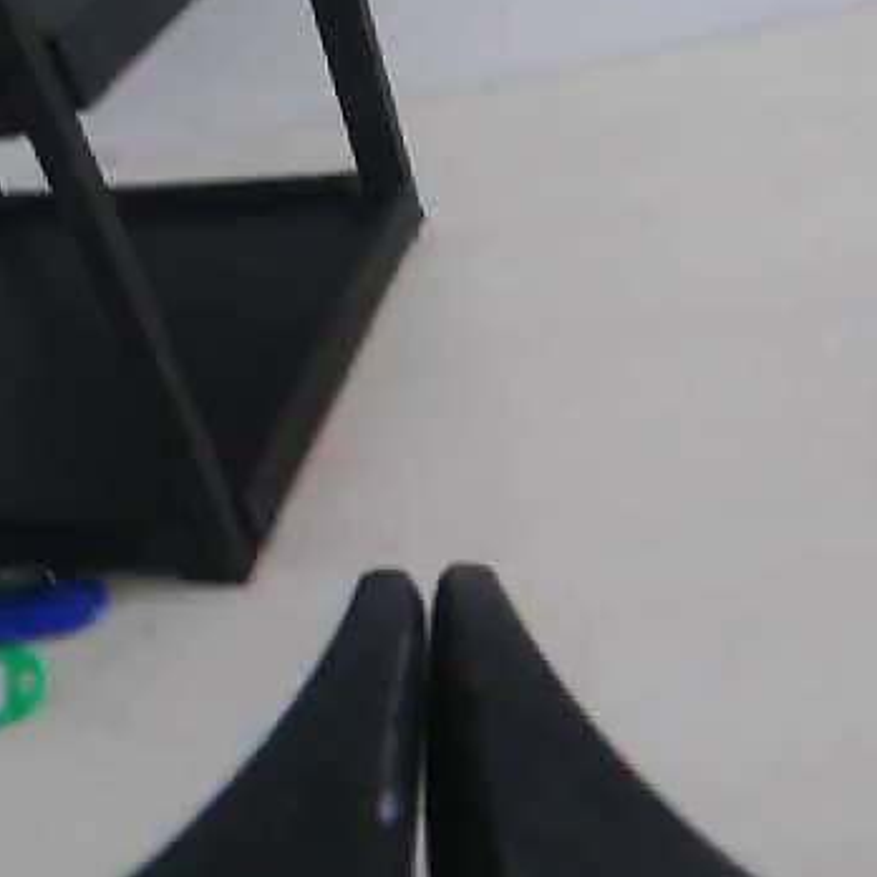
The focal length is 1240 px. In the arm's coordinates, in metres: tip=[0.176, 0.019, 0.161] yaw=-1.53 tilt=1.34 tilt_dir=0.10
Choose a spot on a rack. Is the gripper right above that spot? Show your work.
Rack: at (139, 354)
Where the gripper would land: below the picture
Gap right in the picture: about -0.110 m
Gap up in the picture: about 0.219 m
Picture right, in the arm's axes = (cos(yaw), sin(yaw)) = (cos(-1.53), sin(-1.53)) = (0.041, -0.999)
Picture up, in the arm's axes = (-sin(yaw), cos(yaw)) = (0.999, 0.041)
Move = gap right * picture right + gap up * picture up = -0.110 * (0.041, -0.999) + 0.219 * (0.999, 0.041) = (0.214, 0.119) m
New position = tip + move = (0.176, 0.019) + (0.214, 0.119) = (0.390, 0.138) m
Distance to move = sqrt(0.214^2 + 0.119^2) = 0.245 m
Lined up (within 0.02 m)? 0.245 >= 0.02, so no
